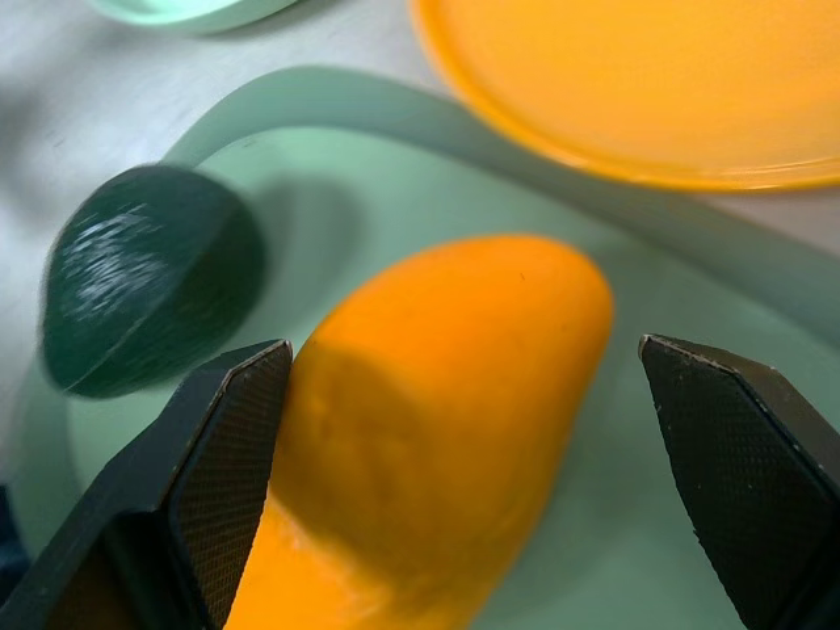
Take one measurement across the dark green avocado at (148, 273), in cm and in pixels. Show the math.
Real span ≈ 6.7 cm
Edge pixels: (42, 343), (247, 209)
Span in the image = √((247 - 42)² + (343 - 209)²) = 245 px
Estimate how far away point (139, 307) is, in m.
0.13
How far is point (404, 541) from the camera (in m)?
0.08
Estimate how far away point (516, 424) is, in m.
0.09
